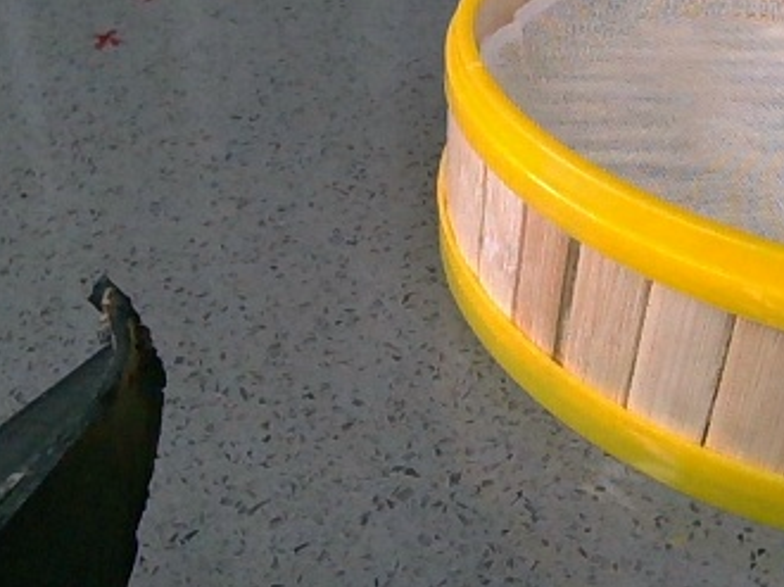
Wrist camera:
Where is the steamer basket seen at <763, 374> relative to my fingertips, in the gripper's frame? Right: 5.0 cm / down: 6.0 cm / forward: 6.4 cm.
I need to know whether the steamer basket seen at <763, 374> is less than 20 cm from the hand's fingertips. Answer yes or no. Yes.
